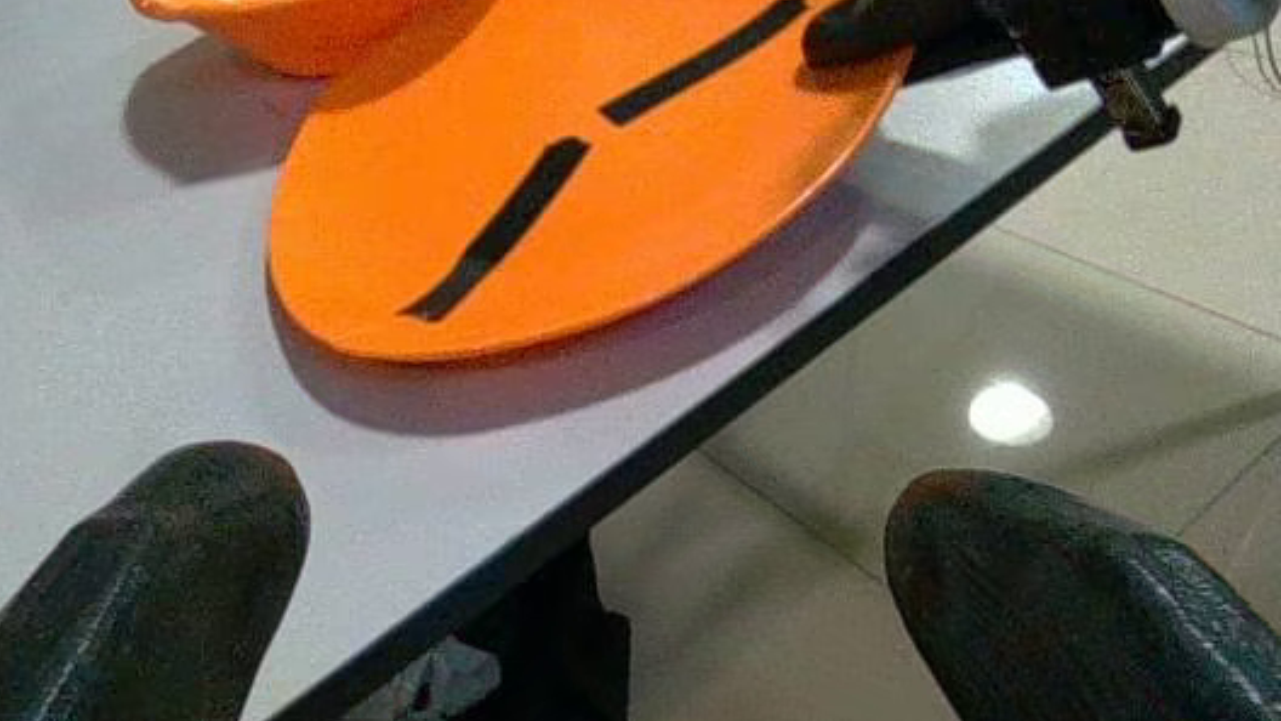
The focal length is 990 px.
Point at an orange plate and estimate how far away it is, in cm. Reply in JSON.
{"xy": [522, 91], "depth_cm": 37.4}
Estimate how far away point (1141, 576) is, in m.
0.07
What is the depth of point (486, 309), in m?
0.28
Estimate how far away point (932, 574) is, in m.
0.09
